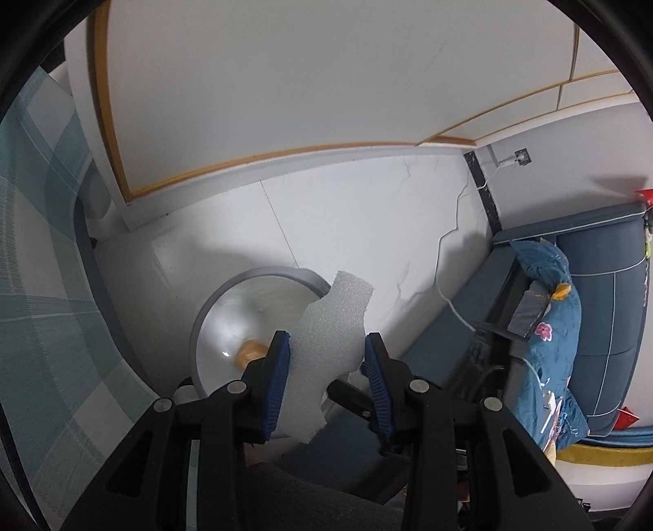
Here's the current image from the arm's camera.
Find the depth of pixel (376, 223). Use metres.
It's about 0.685m away.
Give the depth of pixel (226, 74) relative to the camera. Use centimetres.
Roughly 15.5cm.
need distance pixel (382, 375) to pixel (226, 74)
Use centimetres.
Estimated: 25.1cm.
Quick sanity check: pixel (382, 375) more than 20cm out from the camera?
no
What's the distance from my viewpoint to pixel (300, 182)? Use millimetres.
It's about 564mm away.
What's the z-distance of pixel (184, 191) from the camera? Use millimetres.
Roughly 346mm from the viewpoint.
